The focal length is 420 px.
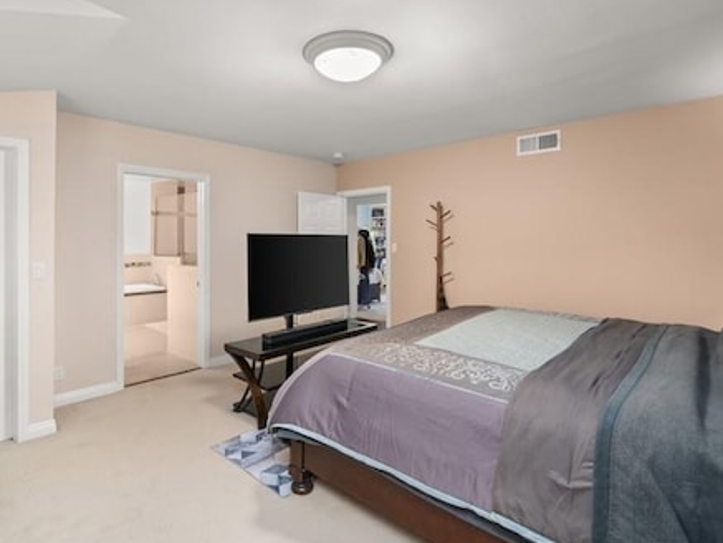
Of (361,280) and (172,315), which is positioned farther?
(361,280)

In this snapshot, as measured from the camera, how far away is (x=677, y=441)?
1.42 m

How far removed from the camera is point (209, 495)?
90.3 inches

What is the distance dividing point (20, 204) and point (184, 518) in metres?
2.27

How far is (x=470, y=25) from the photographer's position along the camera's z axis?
203 centimetres

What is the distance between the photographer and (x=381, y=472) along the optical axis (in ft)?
6.76

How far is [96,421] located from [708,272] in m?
4.72

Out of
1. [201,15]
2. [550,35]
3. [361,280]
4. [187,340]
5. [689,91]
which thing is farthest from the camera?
[361,280]

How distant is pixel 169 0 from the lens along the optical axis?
1.70m

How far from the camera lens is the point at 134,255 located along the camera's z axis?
6803mm

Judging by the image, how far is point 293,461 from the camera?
241cm

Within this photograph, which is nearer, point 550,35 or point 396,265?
point 550,35

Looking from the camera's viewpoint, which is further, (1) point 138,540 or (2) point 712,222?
(2) point 712,222

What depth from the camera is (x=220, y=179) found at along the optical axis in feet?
14.4

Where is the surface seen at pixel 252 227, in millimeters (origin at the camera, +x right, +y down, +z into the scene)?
(-1288, -527, 4751)

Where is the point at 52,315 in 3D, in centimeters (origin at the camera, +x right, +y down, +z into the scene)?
(-221, 30, 285)

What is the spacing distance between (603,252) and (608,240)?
0.35ft

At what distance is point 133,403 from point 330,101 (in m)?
2.96

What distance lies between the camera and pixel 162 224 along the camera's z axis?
655 cm

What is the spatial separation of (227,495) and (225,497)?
15 mm

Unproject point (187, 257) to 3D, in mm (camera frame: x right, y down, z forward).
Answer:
(-2412, -212, 5585)

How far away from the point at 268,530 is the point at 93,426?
1803 mm

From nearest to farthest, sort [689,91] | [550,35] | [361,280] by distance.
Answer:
[550,35] < [689,91] < [361,280]
